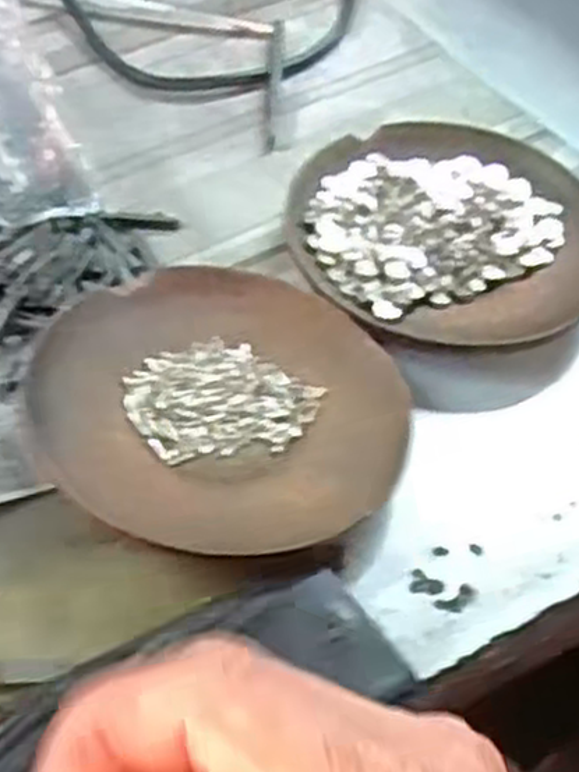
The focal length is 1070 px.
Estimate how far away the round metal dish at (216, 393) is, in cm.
33.0
